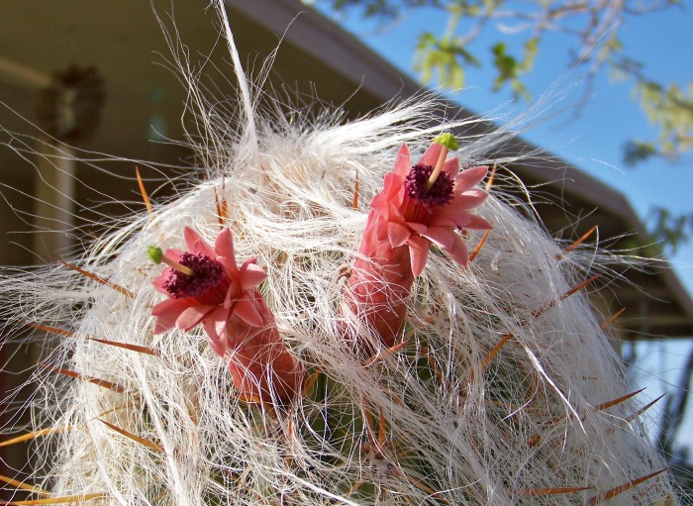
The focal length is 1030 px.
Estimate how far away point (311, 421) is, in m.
0.236
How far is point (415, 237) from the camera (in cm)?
21.6
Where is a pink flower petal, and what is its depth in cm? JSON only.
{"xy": [217, 330], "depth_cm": 20.6}
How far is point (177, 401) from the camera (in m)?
0.246
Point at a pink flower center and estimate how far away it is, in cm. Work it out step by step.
Position in the image: (199, 281)
Opposite edges: (166, 279), (228, 281)
Span in the image = √((228 − 166)² + (281 − 279)²) = 62 px
Real span ≈ 1.2 cm
Distance from the camera = focal length × real span ÷ span in the image = 1030 × 1.2 ÷ 62 = 19.9 cm
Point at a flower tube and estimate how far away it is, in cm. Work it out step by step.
Position in the image: (411, 234)
Opposite edges: (363, 321), (454, 158)
Span in the image = √((454 − 363)² + (321 − 158)²) = 187 px
Real span ≈ 3.9 cm
Distance from the camera = focal length × real span ÷ span in the image = 1030 × 3.9 ÷ 187 = 21.5 cm
